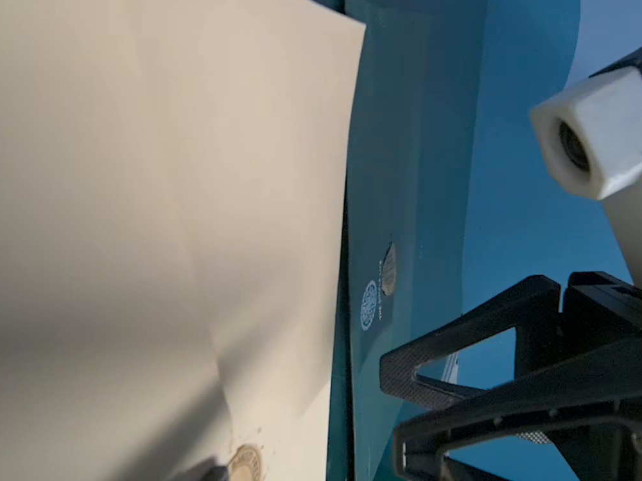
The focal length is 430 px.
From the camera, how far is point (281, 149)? It's about 103 millimetres away.
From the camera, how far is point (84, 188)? It's about 59 millimetres away.
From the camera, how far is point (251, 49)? It's about 86 millimetres away.
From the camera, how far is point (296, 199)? It's about 114 millimetres away.
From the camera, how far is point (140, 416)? It's about 75 millimetres away.
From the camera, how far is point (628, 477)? It's about 121 millimetres away.
